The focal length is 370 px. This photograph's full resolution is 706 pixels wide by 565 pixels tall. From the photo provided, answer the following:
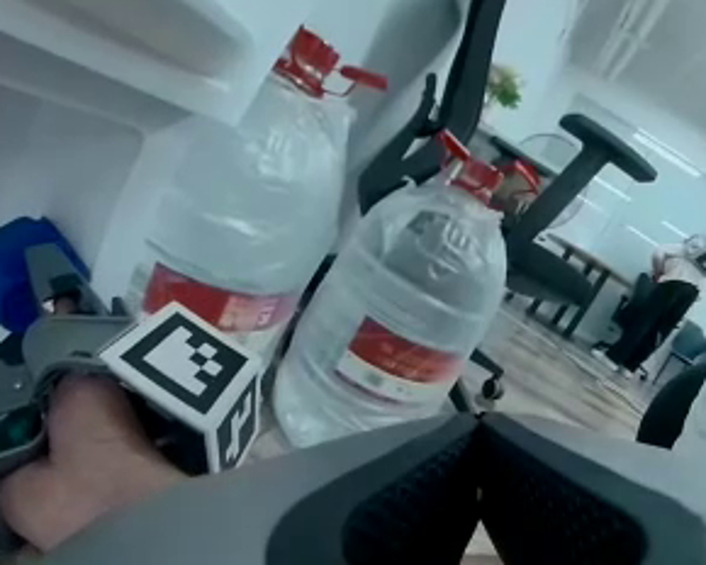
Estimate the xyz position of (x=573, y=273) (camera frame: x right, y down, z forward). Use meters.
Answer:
(0.461, -0.007, 0.689)

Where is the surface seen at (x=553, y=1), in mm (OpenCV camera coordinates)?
(1009, -1568, 1453)

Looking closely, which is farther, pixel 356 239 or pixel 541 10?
pixel 541 10

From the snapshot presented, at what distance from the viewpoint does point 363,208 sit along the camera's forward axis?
789 millimetres

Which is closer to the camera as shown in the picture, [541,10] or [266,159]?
[266,159]

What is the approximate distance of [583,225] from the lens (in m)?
3.260

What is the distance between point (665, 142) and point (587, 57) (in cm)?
132.7

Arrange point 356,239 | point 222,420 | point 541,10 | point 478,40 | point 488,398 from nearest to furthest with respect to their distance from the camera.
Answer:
point 222,420
point 356,239
point 478,40
point 488,398
point 541,10

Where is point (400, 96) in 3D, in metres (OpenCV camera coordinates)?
(0.106, -0.502, 0.921)

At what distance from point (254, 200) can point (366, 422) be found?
13.78 inches

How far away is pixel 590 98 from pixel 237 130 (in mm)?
4170

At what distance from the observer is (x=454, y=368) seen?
1.755ft

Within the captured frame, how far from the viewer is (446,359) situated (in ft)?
1.683

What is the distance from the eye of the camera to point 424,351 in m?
0.497

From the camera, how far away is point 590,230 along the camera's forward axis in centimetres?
323.8

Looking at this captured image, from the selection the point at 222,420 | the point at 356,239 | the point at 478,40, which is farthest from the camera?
the point at 478,40

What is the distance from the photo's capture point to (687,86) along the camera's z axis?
241.4 centimetres

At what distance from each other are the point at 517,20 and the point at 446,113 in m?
1.072

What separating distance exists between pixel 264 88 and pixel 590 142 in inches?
22.77

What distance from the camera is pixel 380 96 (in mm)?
858

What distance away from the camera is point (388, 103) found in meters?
0.899

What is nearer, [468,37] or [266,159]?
[266,159]

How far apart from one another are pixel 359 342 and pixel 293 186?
22.6cm
